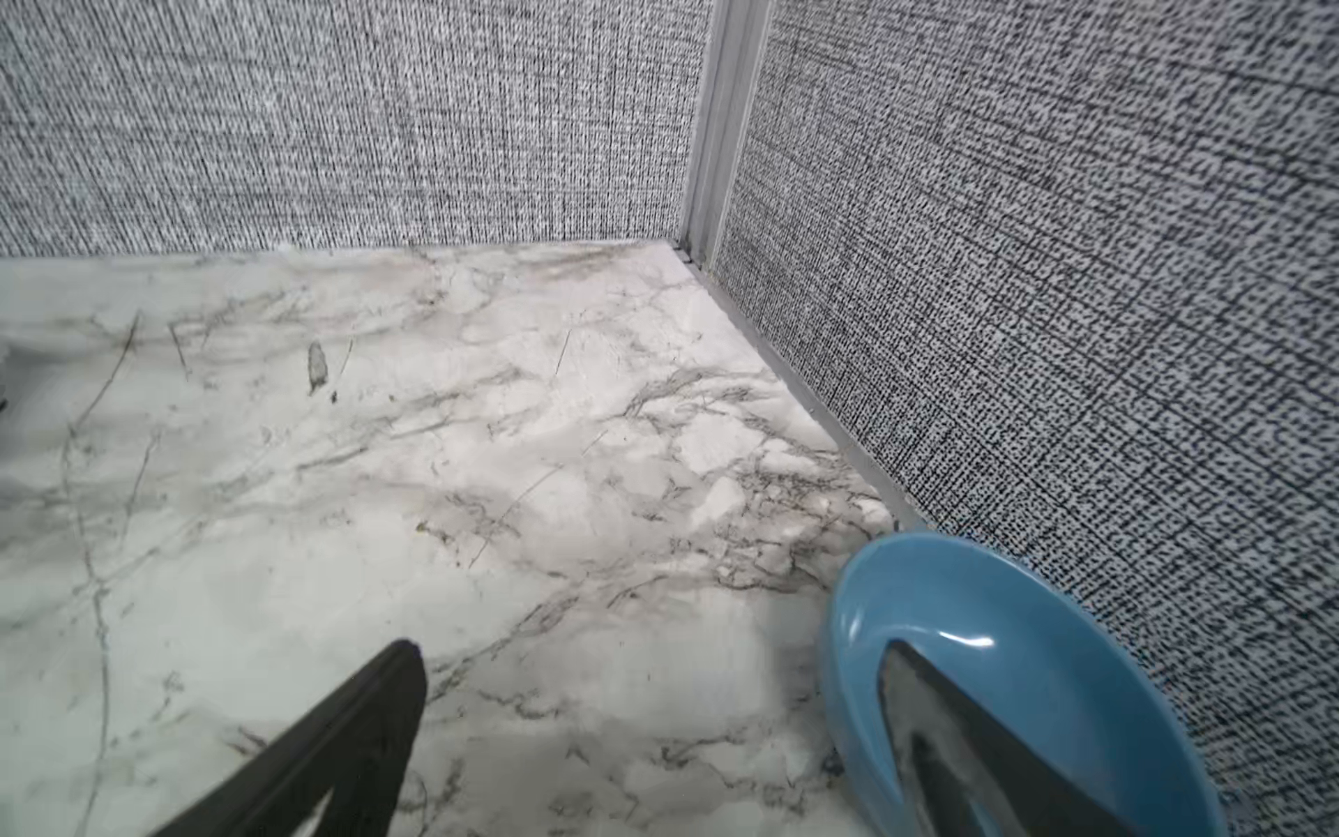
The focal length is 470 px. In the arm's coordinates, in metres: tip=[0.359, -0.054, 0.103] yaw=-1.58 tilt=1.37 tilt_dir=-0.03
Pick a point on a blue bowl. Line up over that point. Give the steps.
Blue bowl: at (1015, 616)
Where the gripper would land: (620, 810)
Offset right in the image ≈ 0.166 m
Offset up in the image ≈ 0.065 m
Image right, in the arm's axes = (cos(yaw), sin(yaw)) = (cos(-1.58), sin(-1.58)) = (-0.009, -1.000)
Image up, in the arm's axes = (-sin(yaw), cos(yaw)) = (1.000, -0.009)
Move = offset right · image right + offset up · image up = 0.166 · (-0.009, -1.000) + 0.065 · (1.000, -0.009) = (0.064, -0.167) m
New position = tip + move = (0.359, -0.054) + (0.064, -0.167) = (0.423, -0.221) m
Distance to move = √(0.064² + (-0.167)²) = 0.179 m
Lined up already (within 0.02 m)? 0.179 ≥ 0.02, so no
